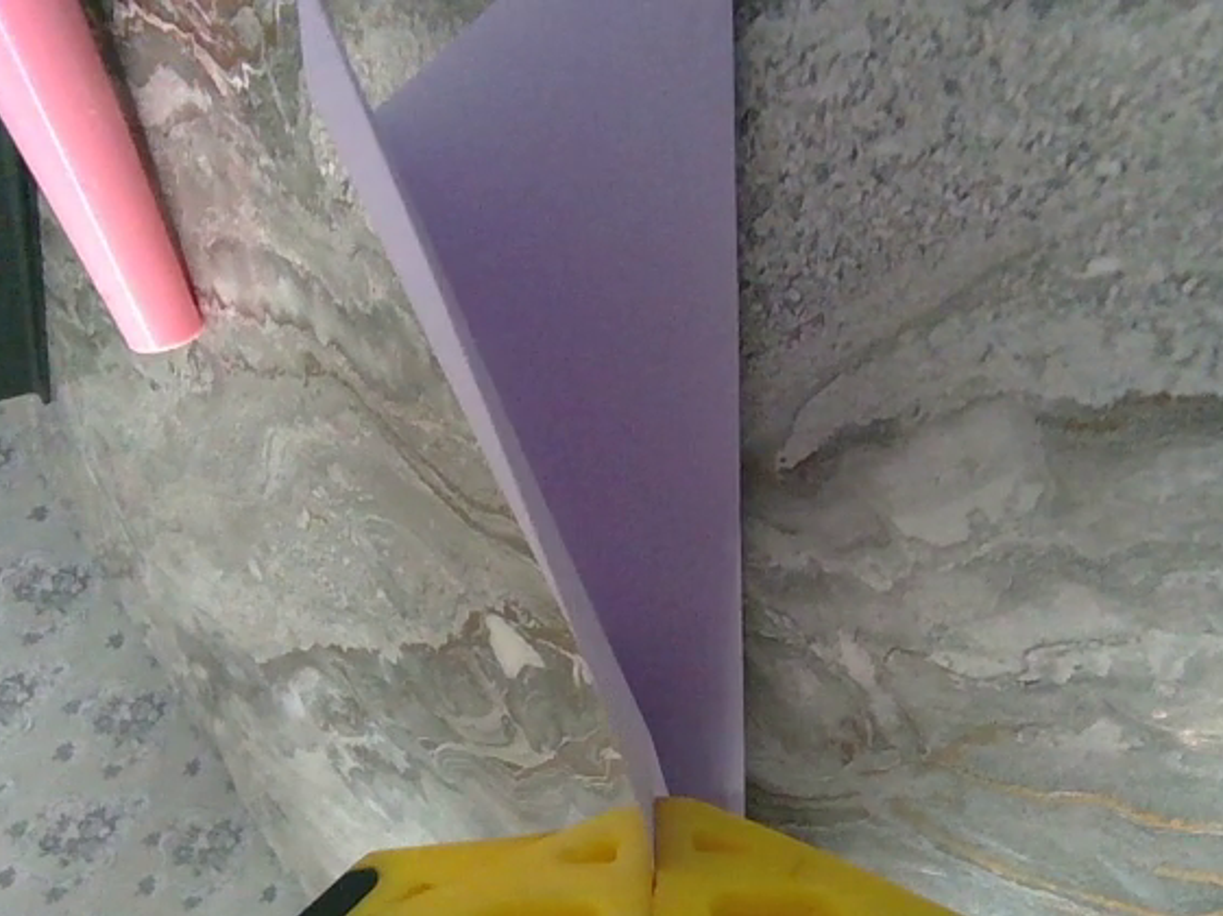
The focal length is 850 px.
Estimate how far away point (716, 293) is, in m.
0.12
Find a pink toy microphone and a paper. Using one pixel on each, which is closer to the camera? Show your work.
Pink toy microphone: at (29, 49), depth ≈ 20.1 cm
Paper: at (543, 179), depth ≈ 12.3 cm
Depths: 12.3 < 20.1
Closer: paper
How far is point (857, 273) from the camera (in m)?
0.10
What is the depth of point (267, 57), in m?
0.17
